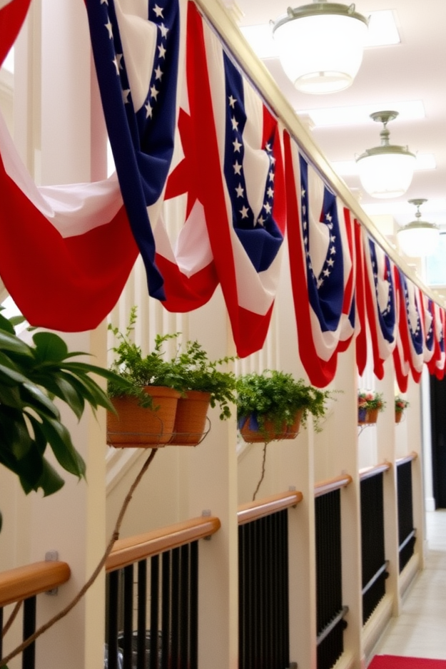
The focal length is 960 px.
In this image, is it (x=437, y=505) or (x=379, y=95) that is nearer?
(x=379, y=95)

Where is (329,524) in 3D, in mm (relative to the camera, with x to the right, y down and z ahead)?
(548, 978, 4986)

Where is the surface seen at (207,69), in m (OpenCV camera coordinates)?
(-0.04, -0.67, 2.38)

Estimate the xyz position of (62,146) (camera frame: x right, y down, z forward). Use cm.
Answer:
(-31, -37, 186)

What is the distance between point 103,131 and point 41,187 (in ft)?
0.97

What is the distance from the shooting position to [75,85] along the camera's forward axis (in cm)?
187

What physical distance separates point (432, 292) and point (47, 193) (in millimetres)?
7655

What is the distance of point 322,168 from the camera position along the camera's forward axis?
13.6 feet

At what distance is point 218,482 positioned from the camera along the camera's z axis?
2.99 m

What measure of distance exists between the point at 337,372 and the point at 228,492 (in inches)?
109

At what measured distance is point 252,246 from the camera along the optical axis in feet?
8.45

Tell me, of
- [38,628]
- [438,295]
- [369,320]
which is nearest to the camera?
[38,628]

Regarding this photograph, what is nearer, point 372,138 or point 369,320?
point 369,320

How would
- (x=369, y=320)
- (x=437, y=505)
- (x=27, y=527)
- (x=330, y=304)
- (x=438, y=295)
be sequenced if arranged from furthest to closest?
1. (x=437, y=505)
2. (x=438, y=295)
3. (x=369, y=320)
4. (x=330, y=304)
5. (x=27, y=527)

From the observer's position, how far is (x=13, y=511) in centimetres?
297

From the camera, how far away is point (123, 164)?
1.68 m

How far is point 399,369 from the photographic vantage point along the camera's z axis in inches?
269

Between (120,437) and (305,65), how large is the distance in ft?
6.69

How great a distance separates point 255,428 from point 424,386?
8891 millimetres

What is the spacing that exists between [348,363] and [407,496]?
11.0 ft

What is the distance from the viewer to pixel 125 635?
2.30 m

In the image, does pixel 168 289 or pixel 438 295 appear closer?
pixel 168 289

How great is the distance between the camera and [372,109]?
21.1 feet
